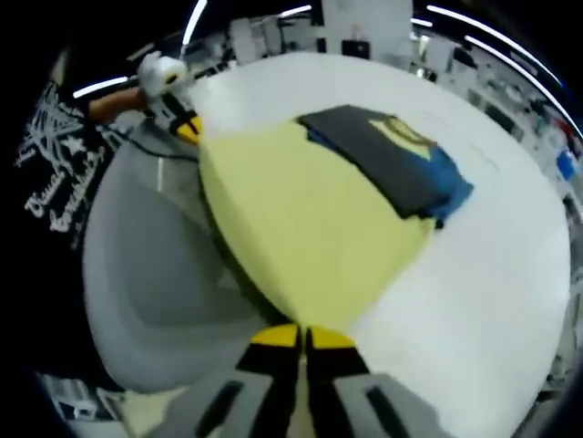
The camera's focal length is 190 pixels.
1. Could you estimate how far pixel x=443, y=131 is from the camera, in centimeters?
~32.2 cm.
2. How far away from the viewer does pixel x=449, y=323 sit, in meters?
~0.147 m.
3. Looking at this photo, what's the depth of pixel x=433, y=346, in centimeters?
~14.0 cm.
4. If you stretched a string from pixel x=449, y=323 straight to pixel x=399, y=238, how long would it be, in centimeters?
~11.9 cm.
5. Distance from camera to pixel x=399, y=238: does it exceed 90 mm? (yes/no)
Yes.
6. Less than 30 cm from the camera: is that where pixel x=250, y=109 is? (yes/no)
No.
